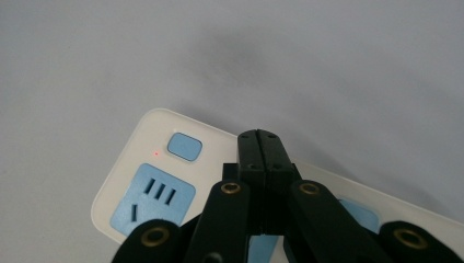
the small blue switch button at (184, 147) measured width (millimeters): 12
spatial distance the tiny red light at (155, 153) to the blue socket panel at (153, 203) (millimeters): 25
